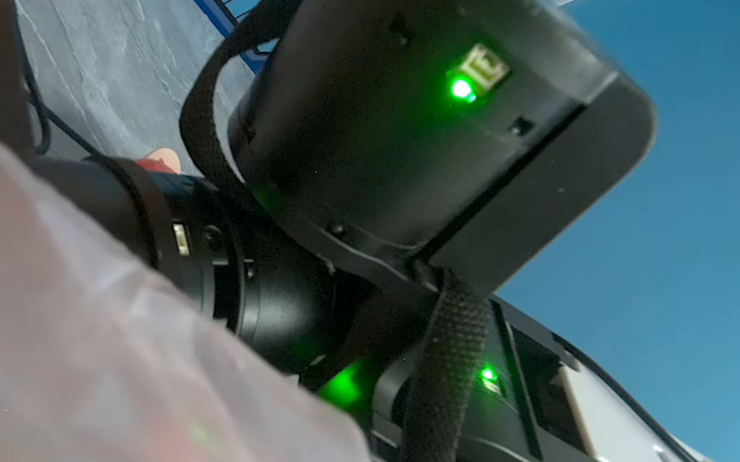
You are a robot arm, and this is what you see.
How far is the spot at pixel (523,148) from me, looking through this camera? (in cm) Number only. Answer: 10.9
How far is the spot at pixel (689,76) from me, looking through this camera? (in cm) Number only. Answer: 85.7
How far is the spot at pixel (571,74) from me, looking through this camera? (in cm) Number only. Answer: 10.1
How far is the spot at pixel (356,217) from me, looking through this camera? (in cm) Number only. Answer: 11.3
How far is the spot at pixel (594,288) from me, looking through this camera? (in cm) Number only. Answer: 82.4
